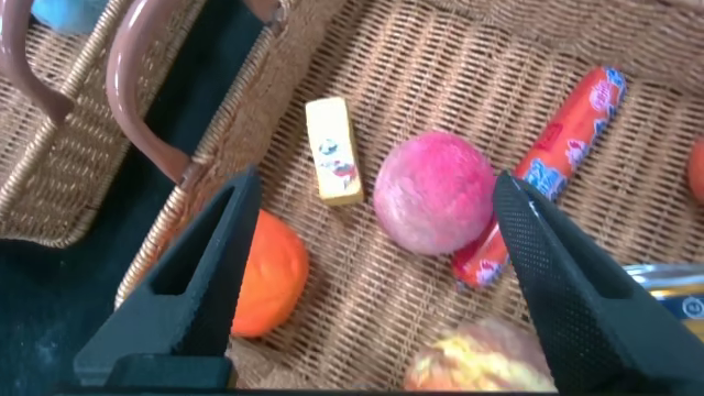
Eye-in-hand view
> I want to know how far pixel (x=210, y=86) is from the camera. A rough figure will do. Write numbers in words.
twenty-nine centimetres
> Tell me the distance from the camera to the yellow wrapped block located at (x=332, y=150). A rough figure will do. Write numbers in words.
twenty-two centimetres
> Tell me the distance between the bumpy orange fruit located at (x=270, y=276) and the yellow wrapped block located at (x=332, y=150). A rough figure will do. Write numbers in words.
nine centimetres
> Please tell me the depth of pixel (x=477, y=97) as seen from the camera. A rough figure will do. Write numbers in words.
twenty-six centimetres
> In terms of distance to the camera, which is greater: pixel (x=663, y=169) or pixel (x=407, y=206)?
pixel (x=663, y=169)
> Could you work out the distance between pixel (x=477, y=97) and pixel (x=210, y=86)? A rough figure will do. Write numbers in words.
twenty-one centimetres
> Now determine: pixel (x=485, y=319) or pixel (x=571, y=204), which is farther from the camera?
pixel (x=571, y=204)
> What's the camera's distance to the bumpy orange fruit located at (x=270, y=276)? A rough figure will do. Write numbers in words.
nineteen centimetres
